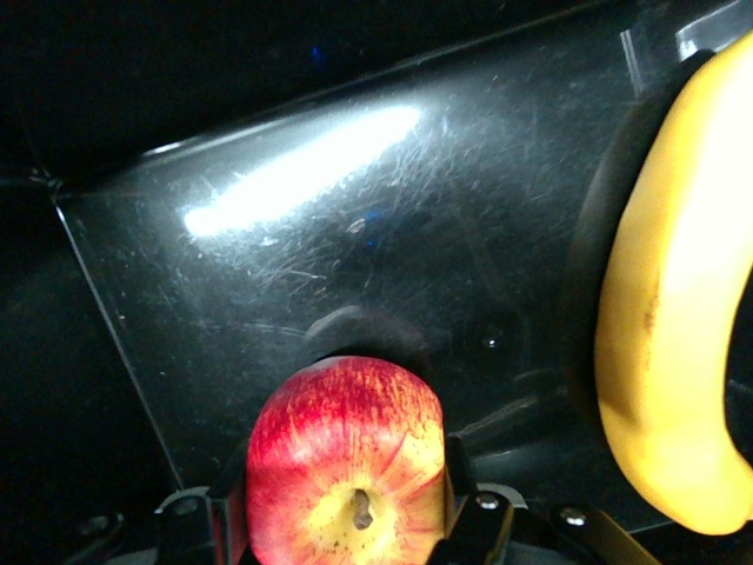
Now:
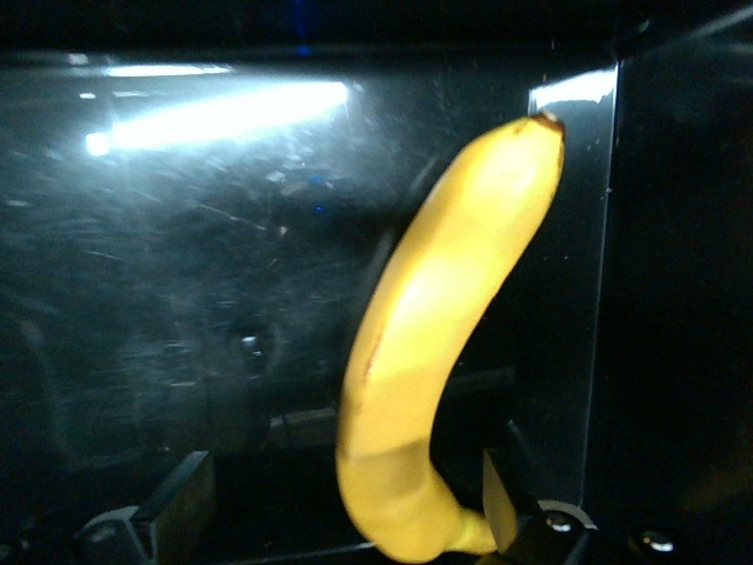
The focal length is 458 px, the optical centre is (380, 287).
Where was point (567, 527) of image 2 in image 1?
on the gripper
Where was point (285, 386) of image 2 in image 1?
[530, 371]
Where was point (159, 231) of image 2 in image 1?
[392, 240]
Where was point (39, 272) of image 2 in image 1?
[292, 302]
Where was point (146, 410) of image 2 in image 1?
hidden
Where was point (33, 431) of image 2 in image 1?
hidden
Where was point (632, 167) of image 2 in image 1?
out of view
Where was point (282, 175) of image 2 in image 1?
[499, 159]
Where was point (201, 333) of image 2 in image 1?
[443, 332]
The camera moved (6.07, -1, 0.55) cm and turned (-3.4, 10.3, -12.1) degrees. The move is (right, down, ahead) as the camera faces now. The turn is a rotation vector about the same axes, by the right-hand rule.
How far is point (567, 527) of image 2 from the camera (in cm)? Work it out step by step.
In image 1: it moves with the camera, so can't triangulate
Depth ≈ 10.1 cm
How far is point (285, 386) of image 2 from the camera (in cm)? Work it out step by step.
In image 1: (530, 371)
Lens distortion: small
With the camera's turn undone = (530, 371) rotated by (3.4, -10.3, 12.1) degrees = (426, 360)
Disparity in x = 426 - 285 = 141 px
Pixels from centre = 426 - 380 = 46 px
Depth = (focal length · move right - pixels from centre · move ahead) / disparity = (458 · 6.07 - 46 · 0.55) / 141 = (2780.06 - 25.3) / 141 = 2754.76 / 141 = 19.5 cm
